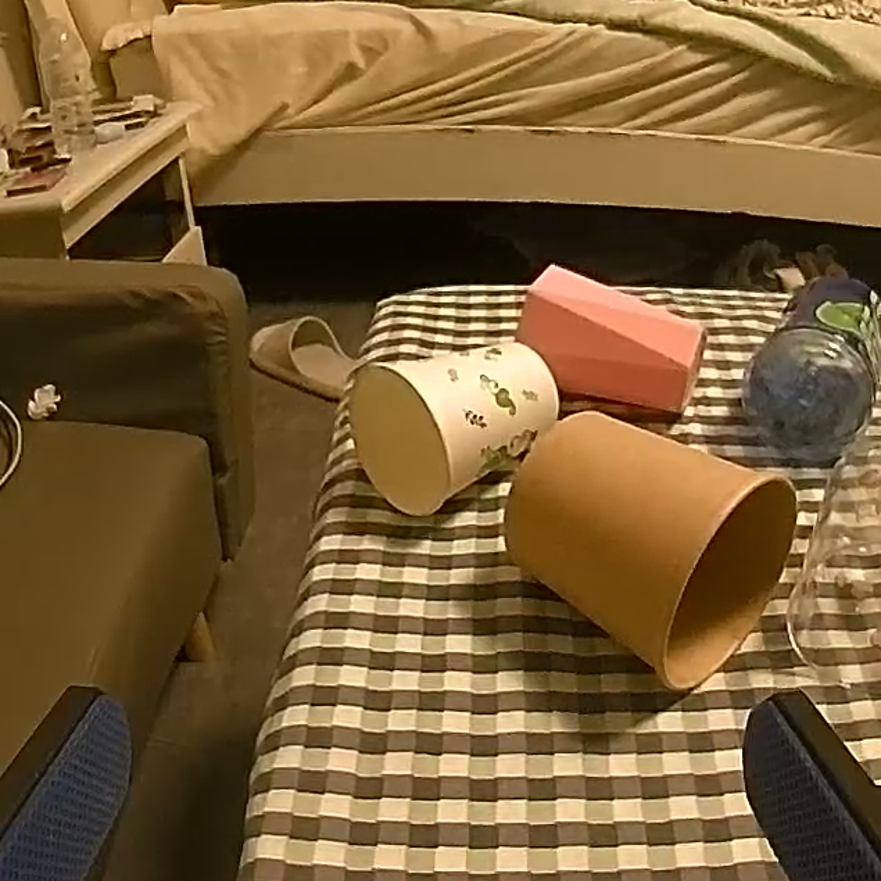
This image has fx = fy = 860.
> Sorting the blue bottle at (809, 385) and the brown paper cup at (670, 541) by pixel row counted from the top, smallest first, which ends up first in the list: the brown paper cup or the blue bottle at (809, 385)? Format: JSON
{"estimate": "the blue bottle"}
> For someone standing behind the camera and looking the same way, is the blue bottle at (809, 385) to their left or right? Format: JSON
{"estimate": "right"}
> If the brown paper cup's image x-coordinate (increasing rightward) were mistakenly reported using the blue bottle at (809, 385)'s, would the value be too large or too small? Format: JSON
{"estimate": "too large"}
> Which way should the brown paper cup slide to get closer to the centre of the photo, left or right? Format: JSON
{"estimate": "left"}
> With 12 o'clock as straight ahead, which is closer to the direction of the pink box at (608, 347) for a viewer in front of the camera looking back at it: 3 o'clock or 9 o'clock? Format: JSON
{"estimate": "9 o'clock"}
